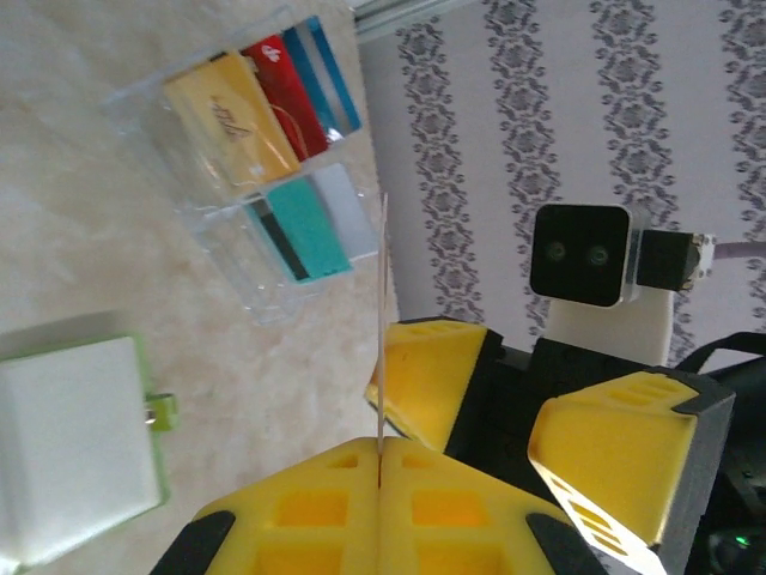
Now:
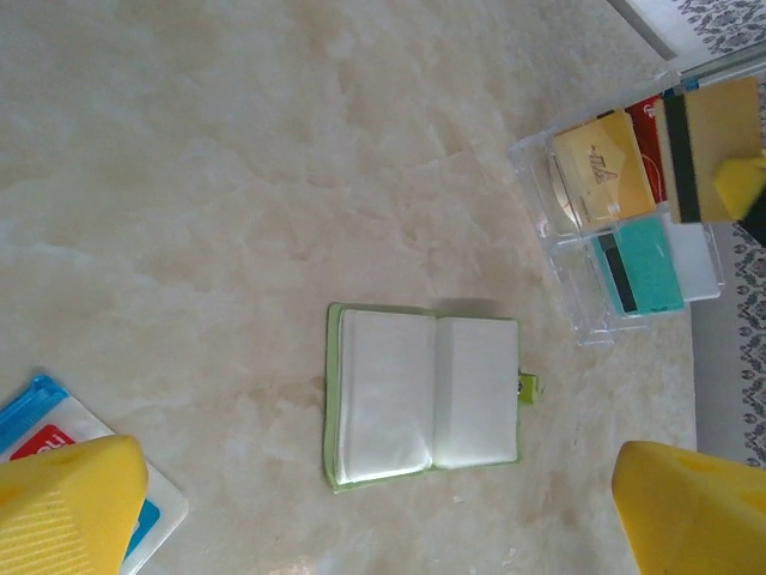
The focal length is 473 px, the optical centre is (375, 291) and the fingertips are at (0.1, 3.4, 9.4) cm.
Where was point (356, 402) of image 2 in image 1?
out of view
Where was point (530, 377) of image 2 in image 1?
[163, 400]
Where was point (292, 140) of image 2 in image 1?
out of view
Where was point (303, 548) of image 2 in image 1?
out of view
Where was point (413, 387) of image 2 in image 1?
out of view
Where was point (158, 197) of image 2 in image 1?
out of view
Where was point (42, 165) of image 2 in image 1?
out of view
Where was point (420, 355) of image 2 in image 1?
out of view
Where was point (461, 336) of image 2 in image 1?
[30, 384]
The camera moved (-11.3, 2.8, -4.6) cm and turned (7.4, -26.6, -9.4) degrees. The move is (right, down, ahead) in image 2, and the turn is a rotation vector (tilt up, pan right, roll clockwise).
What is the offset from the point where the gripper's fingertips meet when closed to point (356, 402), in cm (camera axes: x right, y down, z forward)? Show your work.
Match in image 1: out of view, so can't triangulate
Depth by eye: about 27.0 cm
Right of the camera = (x - centre x) * depth / focal length = (356 - 375) * 27.0 / 473 = -1.1 cm
Down from the camera = (y - centre y) * depth / focal length = (402 - 291) * 27.0 / 473 = 6.3 cm
From the fingertips = (right, down, depth) - fingertips = (-1.1, 6.3, 27.0) - (0.1, 3.4, 9.4) = (-1.2, 2.9, 17.6) cm
Between the fingers? no
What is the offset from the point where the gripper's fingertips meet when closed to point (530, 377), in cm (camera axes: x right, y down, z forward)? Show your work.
Match in image 1: (163, 400)
Lens distortion: small
With the camera's turn undone = (163, 400) rotated by (-7.4, 26.6, 9.4) degrees = (373, 436)
Disparity in x = 373 - 530 = -157 px
Pixels from centre = 373 - 375 = -2 px
Depth = (focal length * move right - pixels from centre * move ahead) / disparity = (473 * (-11.3) - (-2) * (-4.6)) / (-157) = (-5344.9 - 9.2) / (-157) = -5354.1 / (-157) = 34.1 cm
Right of the camera: about 11.3 cm
Down from the camera: about 6.3 cm
From the fingertips = (right, down, depth) - fingertips = (11.3, 6.3, 34.1) - (0.1, 3.4, 9.4) = (11.2, 2.9, 24.7) cm
Between the fingers? no
